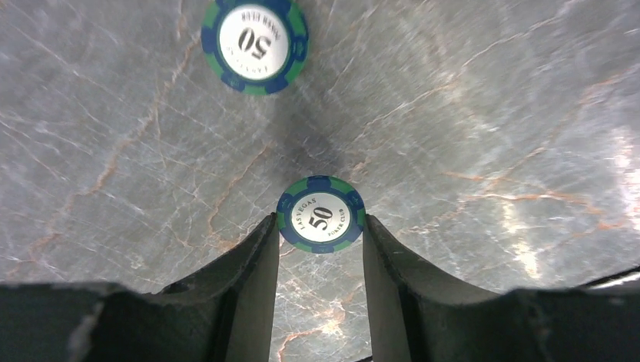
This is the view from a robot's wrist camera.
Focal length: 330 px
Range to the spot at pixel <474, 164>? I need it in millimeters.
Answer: approximately 158 mm
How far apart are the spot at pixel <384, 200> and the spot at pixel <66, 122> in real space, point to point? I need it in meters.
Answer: approximately 0.153 m
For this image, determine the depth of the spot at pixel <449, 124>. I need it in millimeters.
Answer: approximately 148 mm
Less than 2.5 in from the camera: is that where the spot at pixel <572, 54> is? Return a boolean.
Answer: false
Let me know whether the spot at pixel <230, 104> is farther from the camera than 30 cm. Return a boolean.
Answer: false
